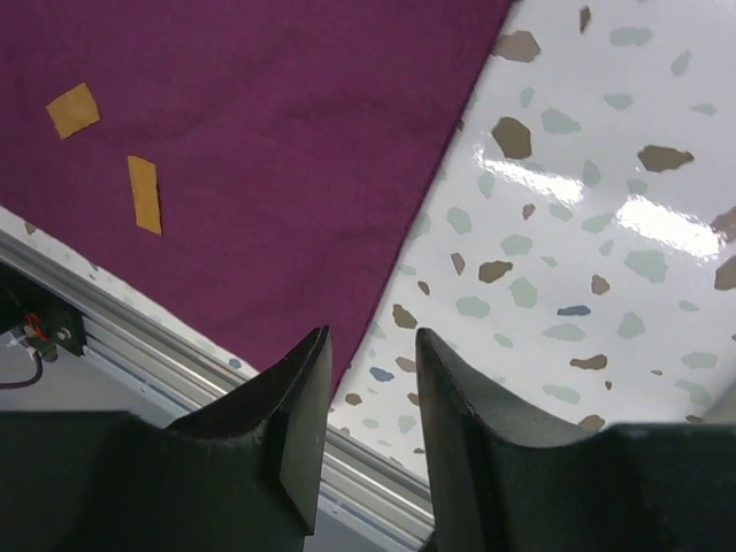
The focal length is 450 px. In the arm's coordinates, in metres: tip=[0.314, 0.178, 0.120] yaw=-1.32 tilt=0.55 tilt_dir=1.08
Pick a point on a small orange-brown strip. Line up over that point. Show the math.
Small orange-brown strip: pixel (142, 169)
Going straight down, the gripper lands at: (462, 221)
Offset right in the image ≈ -0.230 m
Offset up in the image ≈ 0.003 m
Image right, in the arm's axes = (cos(yaw), sin(yaw)) = (cos(-1.32), sin(-1.32)) = (0.248, -0.969)
Image up, in the arm's axes = (-sin(yaw), cos(yaw)) = (0.969, 0.248)
Move = offset right × image right + offset up × image up = -0.230 × (0.248, -0.969) + 0.003 × (0.969, 0.248) = (-0.054, 0.224) m
New position = tip + move = (0.314, 0.178) + (-0.054, 0.224) = (0.260, 0.402) m
Length of the move = √((-0.054)² + 0.224²) = 0.230 m
Lined up to begin with (within 0.02 m)? 0.230 ≥ 0.02, so no
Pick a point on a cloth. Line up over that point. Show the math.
Cloth: pixel (294, 123)
Going straight down, the gripper lands at: (462, 221)
Offset right in the image ≈ -0.096 m
Offset up in the image ≈ 0.044 m
Image right, in the arm's axes = (cos(yaw), sin(yaw)) = (cos(-1.32), sin(-1.32)) = (0.248, -0.969)
Image up, in the arm's axes = (-sin(yaw), cos(yaw)) = (0.969, 0.248)
Move = offset right × image right + offset up × image up = -0.096 × (0.248, -0.969) + 0.044 × (0.969, 0.248) = (0.019, 0.104) m
New position = tip + move = (0.314, 0.178) + (0.019, 0.104) = (0.333, 0.282) m
Length of the move = √(0.019² + 0.104²) = 0.106 m
Lined up to begin with (within 0.02 m)? 0.106 ≥ 0.02, so no
